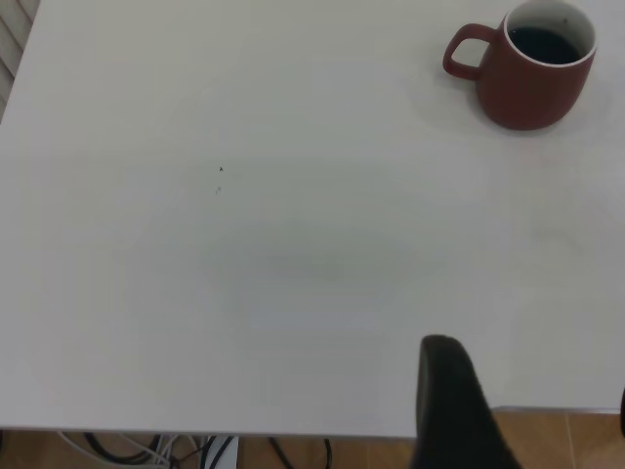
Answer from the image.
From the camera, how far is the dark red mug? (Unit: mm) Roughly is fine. 510 millimeters
